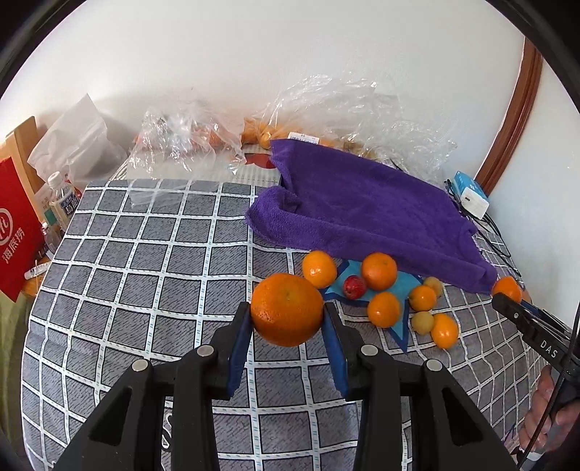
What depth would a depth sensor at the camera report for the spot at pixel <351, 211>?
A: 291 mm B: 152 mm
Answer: A
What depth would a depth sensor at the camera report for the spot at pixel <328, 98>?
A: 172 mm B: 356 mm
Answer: B
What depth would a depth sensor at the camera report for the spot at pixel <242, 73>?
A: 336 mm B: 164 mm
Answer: A
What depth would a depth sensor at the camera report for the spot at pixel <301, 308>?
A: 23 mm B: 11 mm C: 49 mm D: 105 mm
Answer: D
